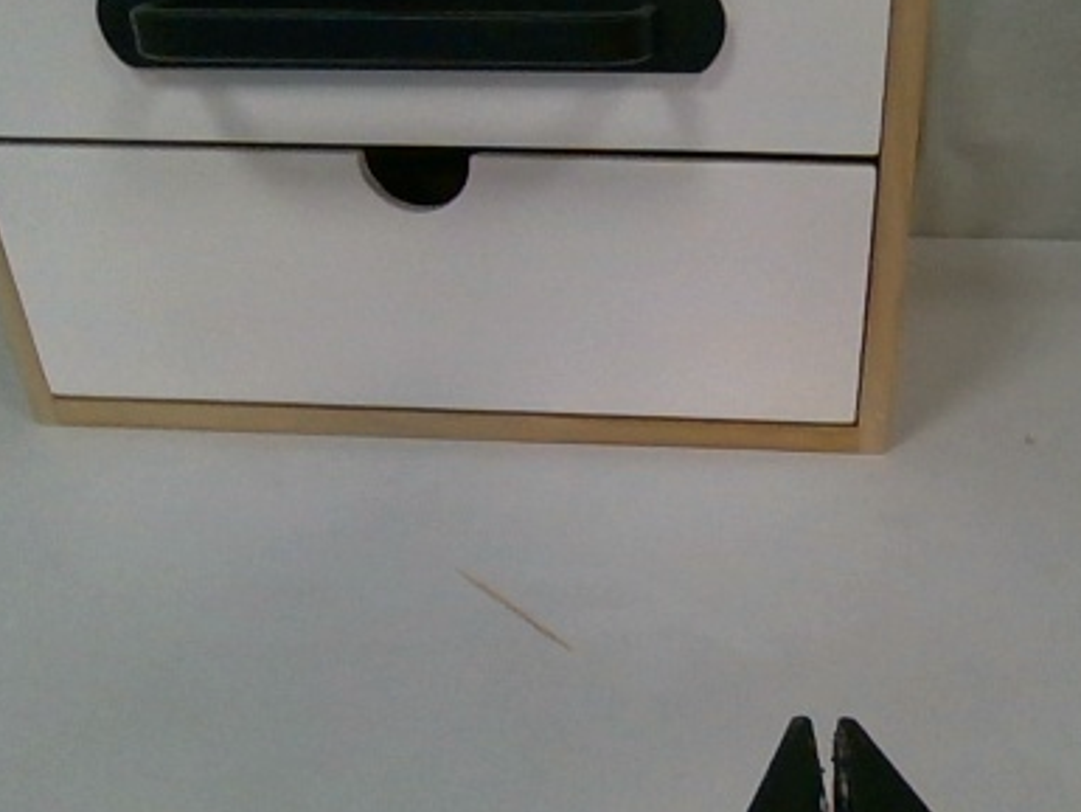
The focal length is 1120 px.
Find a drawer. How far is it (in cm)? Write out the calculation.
Location: (579, 282)
Opposite edges: (8, 265), (867, 293)
Apparent size = sqrt((867 - 8)^2 + (293 - 265)^2) = 859 px
True size ≈ 32.3 cm
Distance from the camera = focal length * true size / apparent size = 1120 * 32.3 / 859 = 42.1 cm
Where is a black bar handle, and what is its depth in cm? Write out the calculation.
Location: (605, 26)
Opposite edges: (99, 21), (722, 24)
Apparent size = sqrt((722 - 99)^2 + (24 - 21)^2) = 623 px
True size ≈ 20.2 cm
Distance from the camera = focal length * true size / apparent size = 1120 * 20.2 / 623 = 36.3 cm
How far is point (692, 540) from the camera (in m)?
0.39
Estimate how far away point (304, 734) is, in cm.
31.1
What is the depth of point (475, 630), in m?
0.35
